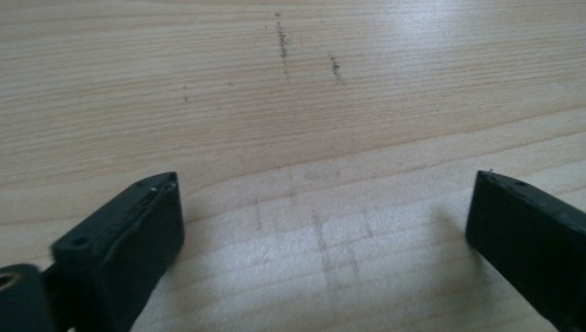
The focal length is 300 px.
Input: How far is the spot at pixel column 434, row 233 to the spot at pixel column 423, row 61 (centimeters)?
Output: ~8.5 centimeters
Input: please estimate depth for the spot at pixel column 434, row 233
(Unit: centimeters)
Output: ~10.6 centimeters
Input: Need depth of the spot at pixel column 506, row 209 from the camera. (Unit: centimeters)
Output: ~7.6 centimeters
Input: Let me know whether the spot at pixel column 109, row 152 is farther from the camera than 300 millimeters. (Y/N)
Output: N
